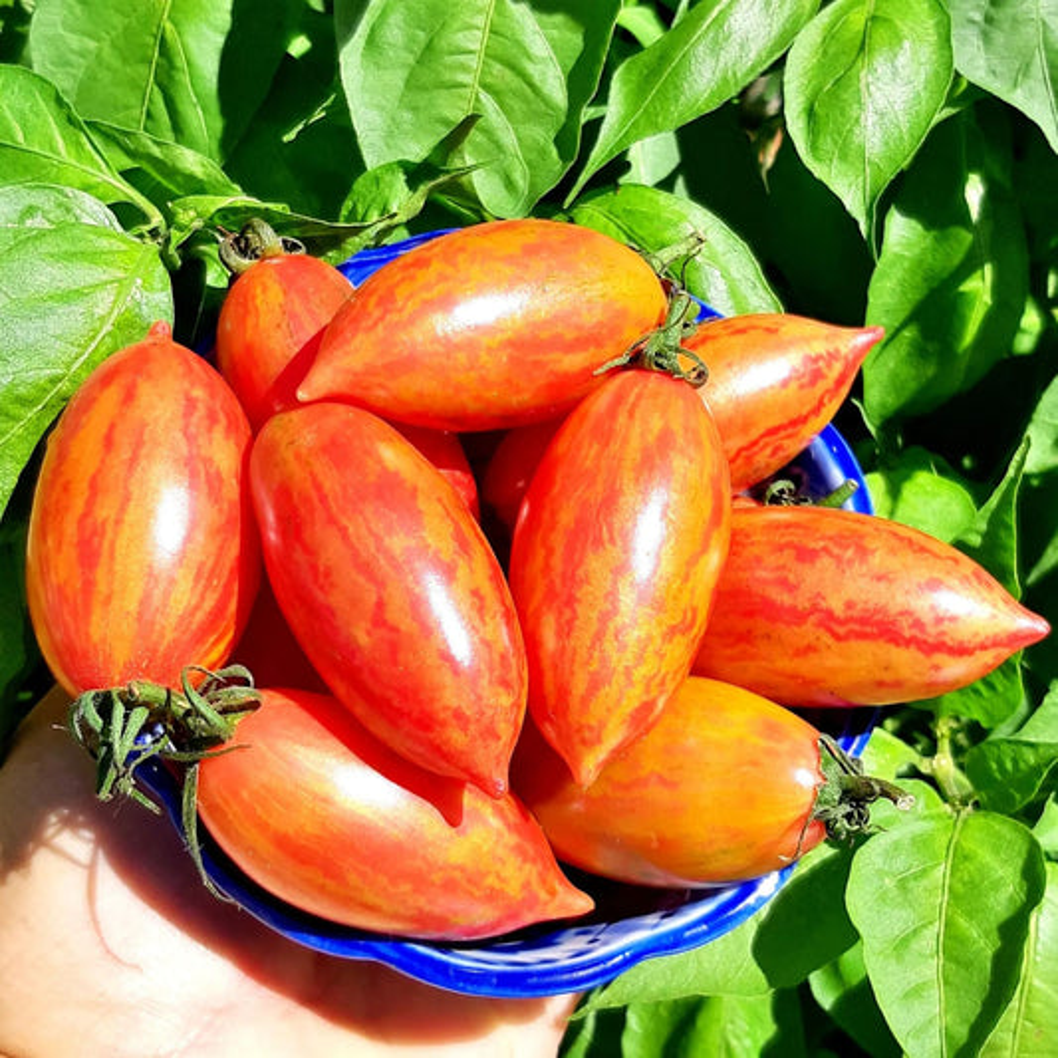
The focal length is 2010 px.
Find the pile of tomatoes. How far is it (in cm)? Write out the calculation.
Pixel: (487, 578)
Opposite edges: (34, 530), (1043, 634)
Apparent span = sqrt((1043 - 34)**2 + (634 - 530)**2) = 1014 px
Real span ~ 15.8 cm
Distance from the camera = focal length * real span / apparent span = 2010 * 15.8 / 1014 = 31.3 cm
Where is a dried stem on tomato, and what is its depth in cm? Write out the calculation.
Pixel: (161, 735)
Opposite edges: (94, 759), (259, 699)
Apparent span = sqrt((259 - 94)**2 + (759 - 699)**2) = 176 px
Real span ~ 2.6 cm
Distance from the camera = focal length * real span / apparent span = 2010 * 2.6 / 176 = 29.7 cm
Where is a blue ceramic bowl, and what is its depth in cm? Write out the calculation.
Pixel: (616, 906)
Opposite edges: (419, 977), (866, 513)
Apparent span = sqrt((866 - 419)**2 + (977 - 513)**2) = 644 px
Real span ~ 10.4 cm
Distance from the camera = focal length * real span / apparent span = 2010 * 10.4 / 644 = 32.5 cm
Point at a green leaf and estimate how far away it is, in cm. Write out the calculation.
Pixel: (947, 274)
Opposite edges: (912, 413), (971, 112)
Apparent span = sqrt((971 - 912)**2 + (413 - 112)**2) = 307 px
Real span ~ 6.2 cm
Distance from the camera = focal length * real span / apparent span = 2010 * 6.2 / 307 = 40.6 cm
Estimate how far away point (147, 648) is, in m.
0.302
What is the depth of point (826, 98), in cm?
36.6
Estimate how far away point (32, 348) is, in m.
0.335
